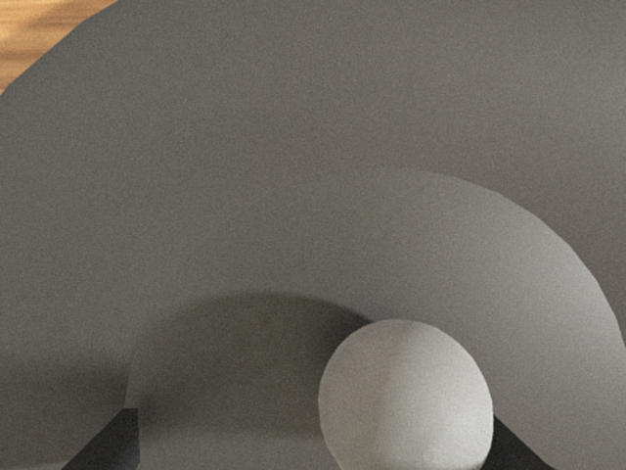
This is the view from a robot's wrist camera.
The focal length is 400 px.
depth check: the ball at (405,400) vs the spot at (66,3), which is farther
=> The spot at (66,3).
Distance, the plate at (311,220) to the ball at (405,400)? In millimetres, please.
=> Roughly 53 mm.
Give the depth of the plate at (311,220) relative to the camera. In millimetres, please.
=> Roughly 111 mm.
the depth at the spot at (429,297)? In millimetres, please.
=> Roughly 113 mm.
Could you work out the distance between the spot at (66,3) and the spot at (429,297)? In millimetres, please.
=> Roughly 130 mm.
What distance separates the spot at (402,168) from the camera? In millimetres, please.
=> Roughly 111 mm.
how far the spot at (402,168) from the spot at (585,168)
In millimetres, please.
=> Roughly 49 mm.
